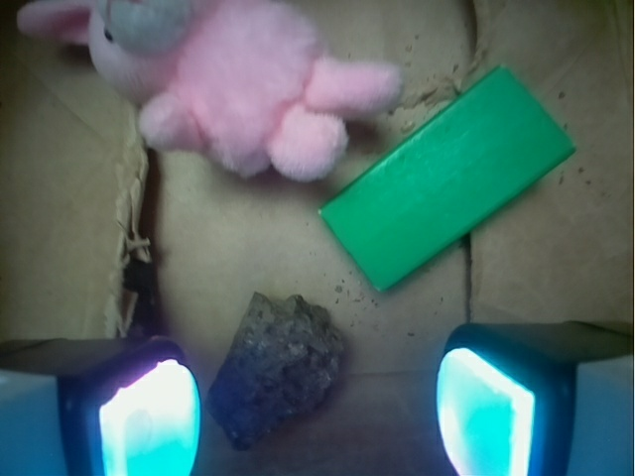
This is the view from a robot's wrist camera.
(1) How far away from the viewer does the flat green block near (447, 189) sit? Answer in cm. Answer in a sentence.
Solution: The distance from the camera to the flat green block near (447, 189) is 8.2 cm.
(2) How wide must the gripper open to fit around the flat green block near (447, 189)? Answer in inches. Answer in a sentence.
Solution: The physical width of the flat green block near (447, 189) comes out to 1.1 in.
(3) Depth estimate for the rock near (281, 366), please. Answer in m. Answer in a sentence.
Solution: The camera is separated from the rock near (281, 366) by 0.084 m.
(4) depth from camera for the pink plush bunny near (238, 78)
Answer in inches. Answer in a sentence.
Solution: The camera is separated from the pink plush bunny near (238, 78) by 2.9 in.
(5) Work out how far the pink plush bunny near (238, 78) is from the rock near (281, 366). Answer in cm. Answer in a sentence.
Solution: Measured in 3D, the distance from the pink plush bunny near (238, 78) to the rock near (281, 366) is 7.0 cm.
